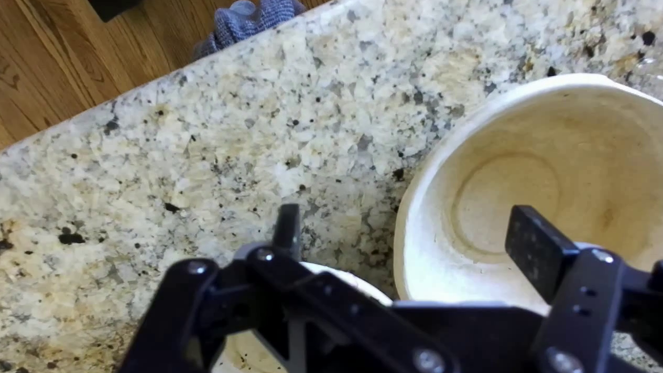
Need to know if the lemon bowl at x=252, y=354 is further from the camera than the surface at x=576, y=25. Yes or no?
Yes
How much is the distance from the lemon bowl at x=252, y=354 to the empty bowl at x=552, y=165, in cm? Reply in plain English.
Roughly 28.7 cm.
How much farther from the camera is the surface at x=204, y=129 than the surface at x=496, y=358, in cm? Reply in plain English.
It's 18.7 cm deeper.
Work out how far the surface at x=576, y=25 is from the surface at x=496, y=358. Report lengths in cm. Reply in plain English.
~27.7 cm
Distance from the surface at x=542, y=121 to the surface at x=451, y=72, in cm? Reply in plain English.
7.1 cm
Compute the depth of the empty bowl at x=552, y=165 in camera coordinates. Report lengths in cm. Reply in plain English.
About 29.5 cm from the camera.
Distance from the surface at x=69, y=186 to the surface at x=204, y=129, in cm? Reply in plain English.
Looks like 10.5 cm.
